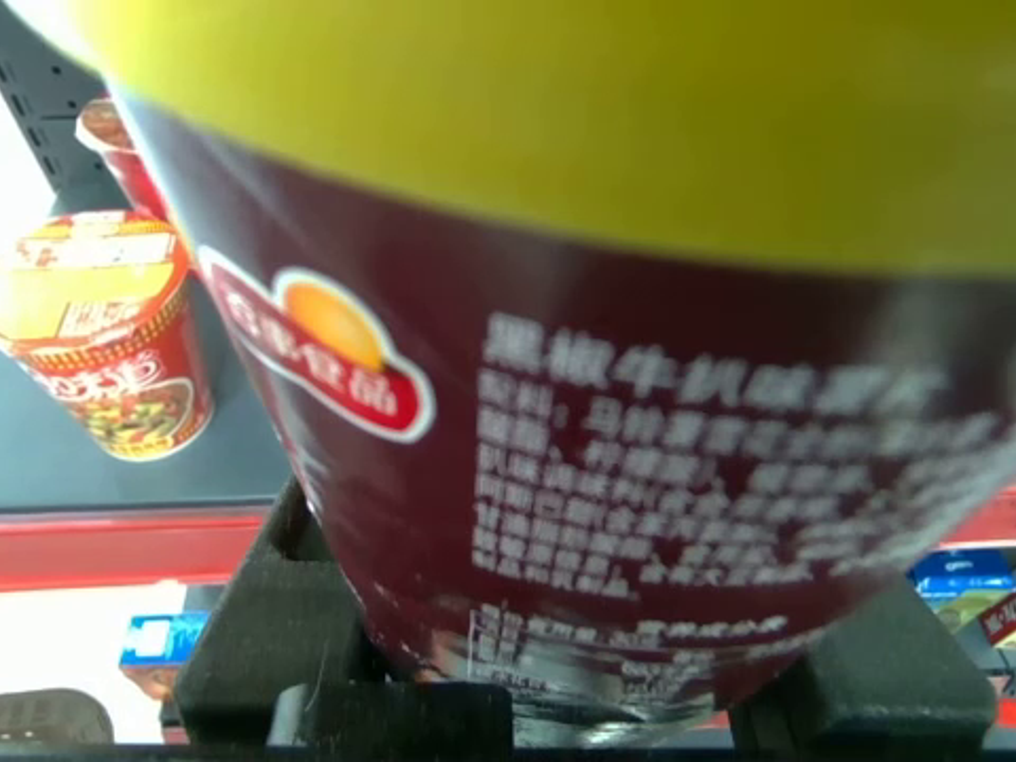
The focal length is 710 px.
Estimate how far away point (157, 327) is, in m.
0.299
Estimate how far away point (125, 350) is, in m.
0.293
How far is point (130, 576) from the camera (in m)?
0.357
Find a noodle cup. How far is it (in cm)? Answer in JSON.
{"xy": [85, 316], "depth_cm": 29.0}
